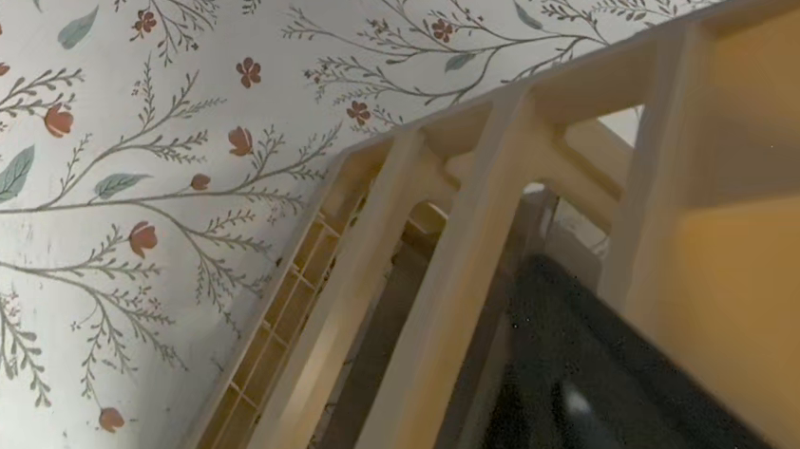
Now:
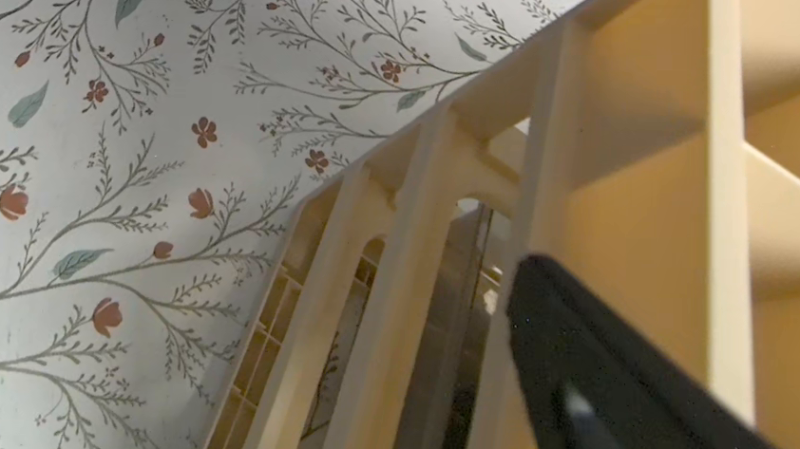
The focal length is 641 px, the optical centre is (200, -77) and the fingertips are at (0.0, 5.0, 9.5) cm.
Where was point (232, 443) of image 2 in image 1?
[259, 373]
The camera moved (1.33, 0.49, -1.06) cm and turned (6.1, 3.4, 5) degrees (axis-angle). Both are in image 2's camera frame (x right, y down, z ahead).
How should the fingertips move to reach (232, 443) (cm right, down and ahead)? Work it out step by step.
In image 1: (259, 373)
Lens distortion: small, but non-square pixels can throw off triangulation
Depth ≈ 29.8 cm
Right of the camera ≈ 1.5 cm
Down from the camera ≈ 22.7 cm
From the fingertips = (right, down, depth) − fingertips = (1.5, 22.7, 29.8) − (0.0, 5.0, 9.5) = (1.5, 17.7, 20.3) cm
Between the fingers? no
